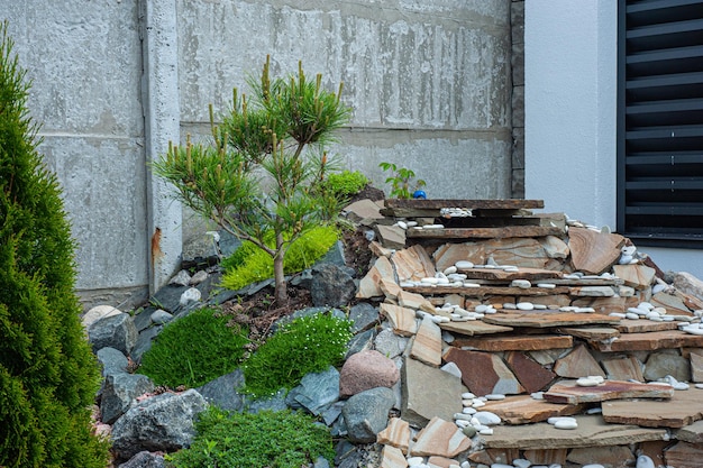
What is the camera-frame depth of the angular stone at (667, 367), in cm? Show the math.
Opposite edges: (644, 364), (689, 365)
Real size across the view ≈ 24.8 cm
Size in pixels = √((689 - 644)² + (365 - 364)²) = 45 px
Focal length ≈ 750 px
Distance = focal length · real size / size in pixels = 750 · 24.8 / 45 = 413.3 cm
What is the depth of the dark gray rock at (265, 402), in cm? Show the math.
Opposite edges: (247, 408), (286, 392)
Real size across the view ≈ 21.4 cm
Size in pixels = √((286 - 247)² + (408 - 392)²) = 42 px
Distance = focal length · real size / size in pixels = 750 · 21.4 / 42 = 382.1 cm
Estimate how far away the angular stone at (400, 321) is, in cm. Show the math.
Opposite edges: (380, 311), (417, 322)
Real size across the view ≈ 20.4 cm
Size in pixels = √((417 - 380)² + (322 - 311)²) = 39 px
Distance = focal length · real size / size in pixels = 750 · 20.4 / 39 = 392.3 cm
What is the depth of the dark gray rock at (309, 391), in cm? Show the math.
Opposite edges: (289, 405), (338, 370)
Real size across the view ≈ 29.6 cm
Size in pixels = √((338 - 289)² + (405 - 370)²) = 60 px
Distance = focal length · real size / size in pixels = 750 · 29.6 / 60 = 370.0 cm
